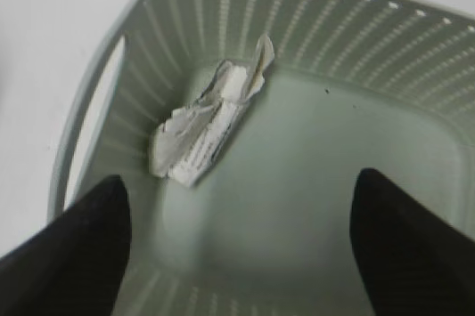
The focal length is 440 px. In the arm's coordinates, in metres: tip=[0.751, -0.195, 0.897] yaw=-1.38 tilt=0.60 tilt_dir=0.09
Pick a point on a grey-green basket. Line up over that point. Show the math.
Grey-green basket: pixel (317, 23)
Where the gripper would land: (224, 197)
Gap right in the image ≈ 0.038 m
Gap up in the image ≈ 0.074 m
Image right, in the arm's axes = (cos(yaw), sin(yaw)) = (cos(-1.38), sin(-1.38)) = (0.190, -0.982)
Image up, in the arm's axes = (-sin(yaw), cos(yaw)) = (0.982, 0.190)
Move = gap right × image right + gap up × image up = 0.038 × (0.190, -0.982) + 0.074 × (0.982, 0.190) = (0.080, -0.023) m
New position = tip + move = (0.751, -0.195) + (0.080, -0.023) = (0.831, -0.218) m
Distance to move = √(0.080² + (-0.023)²) = 0.083 m
Lined up to begin with (within 0.02 m)? 0.083 ≥ 0.02, so no
